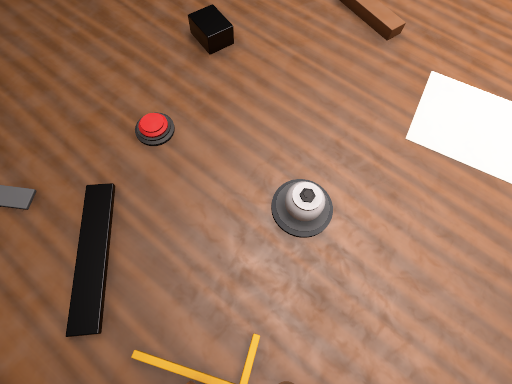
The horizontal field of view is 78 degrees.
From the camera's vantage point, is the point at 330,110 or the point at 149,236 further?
the point at 330,110

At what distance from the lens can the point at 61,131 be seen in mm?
650

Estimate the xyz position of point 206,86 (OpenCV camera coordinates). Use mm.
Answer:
(-112, -238, 712)

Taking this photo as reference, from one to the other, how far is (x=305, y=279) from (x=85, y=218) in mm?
403

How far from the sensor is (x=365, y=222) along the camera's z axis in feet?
1.944

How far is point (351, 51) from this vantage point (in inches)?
30.45

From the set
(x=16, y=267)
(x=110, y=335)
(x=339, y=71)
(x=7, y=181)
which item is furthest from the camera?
(x=339, y=71)

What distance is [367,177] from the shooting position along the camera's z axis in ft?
2.073

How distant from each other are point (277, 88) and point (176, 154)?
275 millimetres

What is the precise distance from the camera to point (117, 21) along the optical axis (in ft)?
2.582

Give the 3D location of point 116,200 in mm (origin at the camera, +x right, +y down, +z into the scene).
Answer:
(-262, 16, 593)

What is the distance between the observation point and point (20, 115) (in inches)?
26.09

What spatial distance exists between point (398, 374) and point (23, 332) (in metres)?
0.590

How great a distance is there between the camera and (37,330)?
498 mm

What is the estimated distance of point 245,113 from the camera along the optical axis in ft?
2.249

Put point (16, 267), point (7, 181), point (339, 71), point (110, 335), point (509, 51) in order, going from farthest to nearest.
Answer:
point (509, 51) → point (339, 71) → point (7, 181) → point (16, 267) → point (110, 335)

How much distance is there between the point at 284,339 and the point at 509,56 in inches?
34.07

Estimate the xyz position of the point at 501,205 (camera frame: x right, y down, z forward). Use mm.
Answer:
(479, 26, 617)

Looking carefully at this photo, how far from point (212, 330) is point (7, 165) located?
507mm

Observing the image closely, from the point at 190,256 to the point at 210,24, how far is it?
0.524 metres

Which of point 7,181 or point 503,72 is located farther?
point 503,72

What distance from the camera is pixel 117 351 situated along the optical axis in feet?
1.609

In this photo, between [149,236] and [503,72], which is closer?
[149,236]
